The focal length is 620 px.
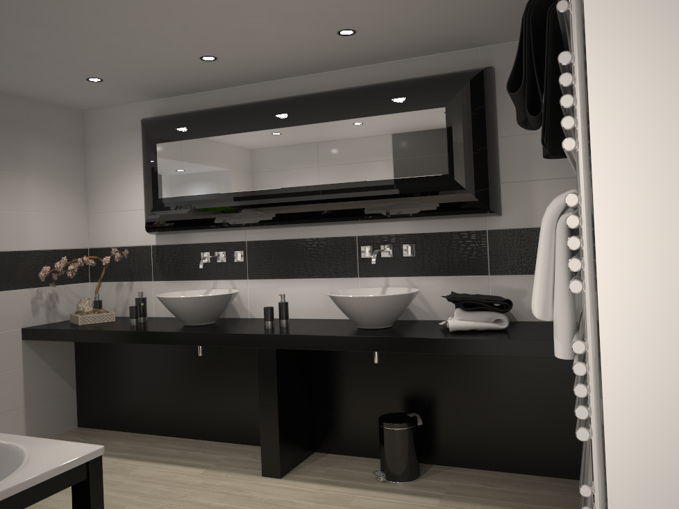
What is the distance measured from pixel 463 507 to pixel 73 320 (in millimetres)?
3102

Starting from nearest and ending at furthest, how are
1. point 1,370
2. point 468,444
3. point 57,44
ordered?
point 57,44 → point 468,444 → point 1,370

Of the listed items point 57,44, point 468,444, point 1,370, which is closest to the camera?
point 57,44

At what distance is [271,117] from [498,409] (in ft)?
7.56

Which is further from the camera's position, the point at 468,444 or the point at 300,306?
the point at 300,306

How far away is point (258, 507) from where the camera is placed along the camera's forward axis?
3.26 meters

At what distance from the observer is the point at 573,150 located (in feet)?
3.25

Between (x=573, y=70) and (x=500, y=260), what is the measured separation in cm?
284

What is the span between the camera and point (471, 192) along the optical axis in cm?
355

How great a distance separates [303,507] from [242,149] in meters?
2.26

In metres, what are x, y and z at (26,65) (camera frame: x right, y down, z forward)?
(-1.91, -1.15, 3.72)

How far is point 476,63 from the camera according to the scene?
375cm

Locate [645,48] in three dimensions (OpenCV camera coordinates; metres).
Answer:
(0.35, -0.24, 0.70)

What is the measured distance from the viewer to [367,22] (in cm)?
323

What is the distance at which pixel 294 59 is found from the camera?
3.84 m

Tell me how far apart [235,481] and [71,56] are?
267 centimetres

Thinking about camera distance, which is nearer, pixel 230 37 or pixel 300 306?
pixel 230 37

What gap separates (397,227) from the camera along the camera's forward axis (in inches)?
157

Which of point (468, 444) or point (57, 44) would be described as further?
point (468, 444)

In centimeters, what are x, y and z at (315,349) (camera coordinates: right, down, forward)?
(-14, 54, 351)

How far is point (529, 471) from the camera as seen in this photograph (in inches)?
139

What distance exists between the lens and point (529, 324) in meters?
3.55

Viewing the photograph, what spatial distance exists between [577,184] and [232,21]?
2583mm
